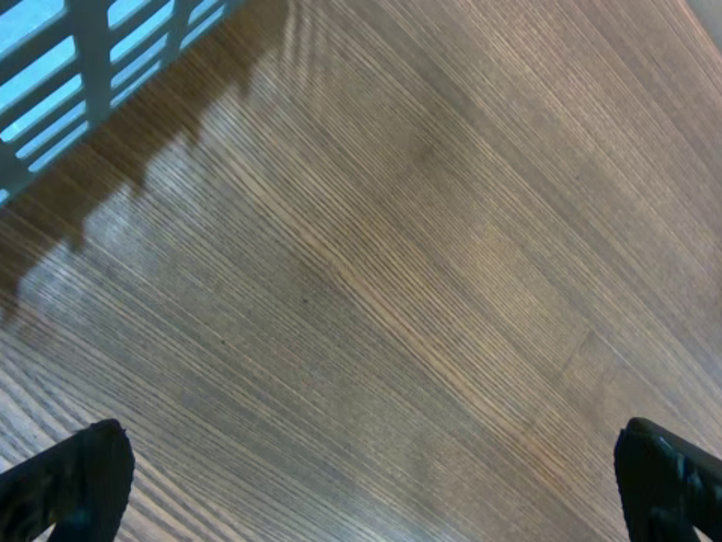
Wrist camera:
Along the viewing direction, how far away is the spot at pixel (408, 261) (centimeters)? I'd estimate 28.2 cm.
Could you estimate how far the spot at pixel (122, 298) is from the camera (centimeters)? It's 22.7 cm away.
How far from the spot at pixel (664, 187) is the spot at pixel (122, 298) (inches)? Around 14.9 in, point to point.
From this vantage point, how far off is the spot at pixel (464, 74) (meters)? It's 0.307 m away.
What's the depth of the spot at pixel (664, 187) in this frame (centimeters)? Somewhere near 36.7 cm.
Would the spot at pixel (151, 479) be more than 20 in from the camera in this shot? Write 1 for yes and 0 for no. 0
